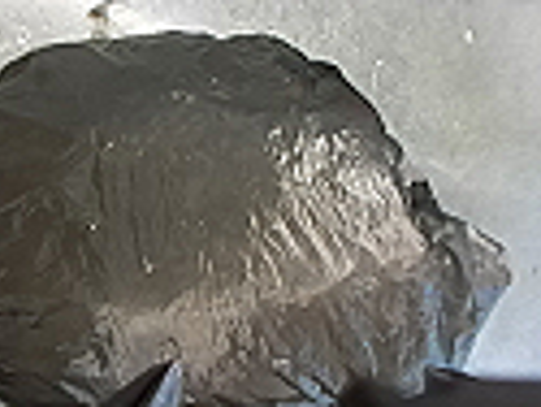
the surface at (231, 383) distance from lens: 0.18 m.
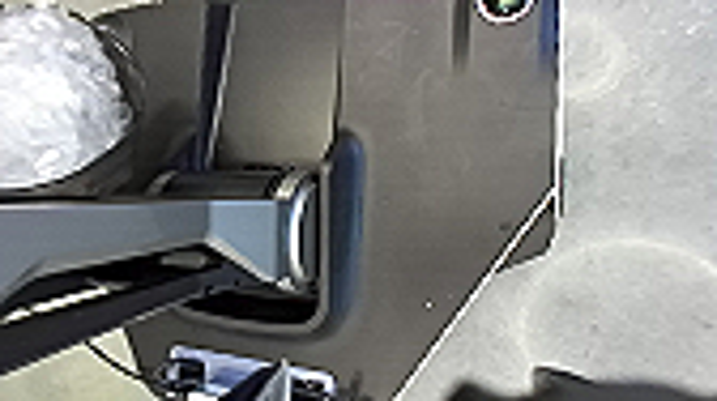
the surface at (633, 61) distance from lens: 0.59 m.
